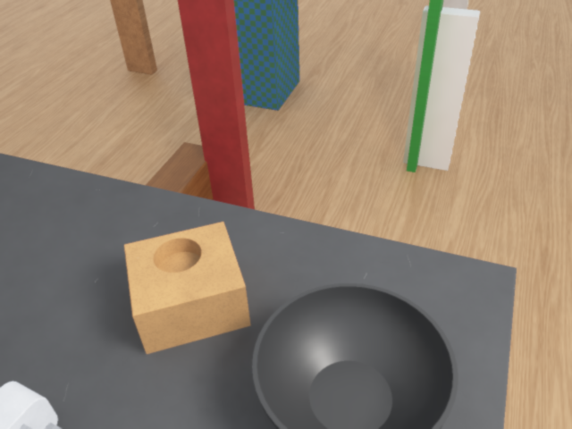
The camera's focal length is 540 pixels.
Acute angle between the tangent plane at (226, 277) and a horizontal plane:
0°
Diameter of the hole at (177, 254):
35 mm
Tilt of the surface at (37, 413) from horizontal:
90°
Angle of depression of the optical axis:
41°
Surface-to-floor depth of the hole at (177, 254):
15 mm
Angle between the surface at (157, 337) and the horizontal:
90°
